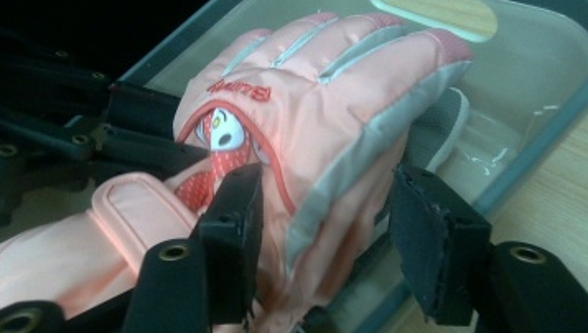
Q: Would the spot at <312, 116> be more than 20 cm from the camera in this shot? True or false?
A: false
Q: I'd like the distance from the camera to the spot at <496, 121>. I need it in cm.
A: about 20.9 cm
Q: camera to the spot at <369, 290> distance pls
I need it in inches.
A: about 7.4 in
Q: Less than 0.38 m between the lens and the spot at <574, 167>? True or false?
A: true
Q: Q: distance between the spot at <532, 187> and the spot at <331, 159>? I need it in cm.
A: about 14.1 cm
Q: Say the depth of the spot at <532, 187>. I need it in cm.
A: about 18.8 cm
